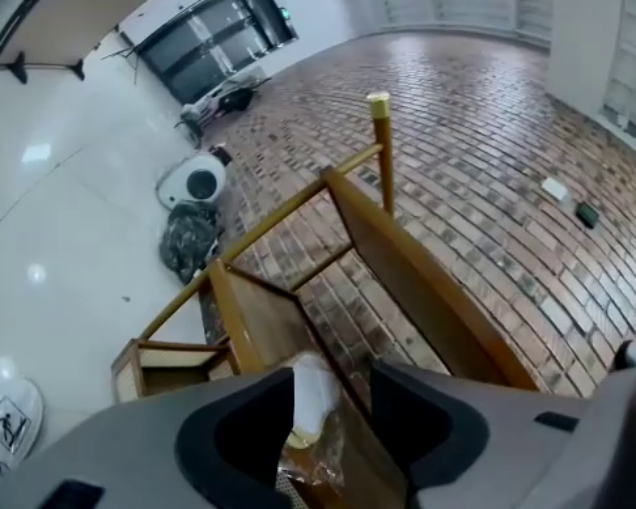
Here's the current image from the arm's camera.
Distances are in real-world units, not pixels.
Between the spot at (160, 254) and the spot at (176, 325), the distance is thirty-four centimetres.
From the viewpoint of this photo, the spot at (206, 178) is one hundred six centimetres away.
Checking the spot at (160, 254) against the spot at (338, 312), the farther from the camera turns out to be the spot at (160, 254).
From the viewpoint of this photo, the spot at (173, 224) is seventy-seven centimetres away.
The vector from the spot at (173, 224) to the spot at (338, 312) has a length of seventy-nine centimetres.
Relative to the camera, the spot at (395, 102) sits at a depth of one hundred five centimetres.
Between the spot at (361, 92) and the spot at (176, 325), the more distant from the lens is the spot at (361, 92).
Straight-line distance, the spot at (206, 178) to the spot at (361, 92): one hundred thirty-two centimetres.
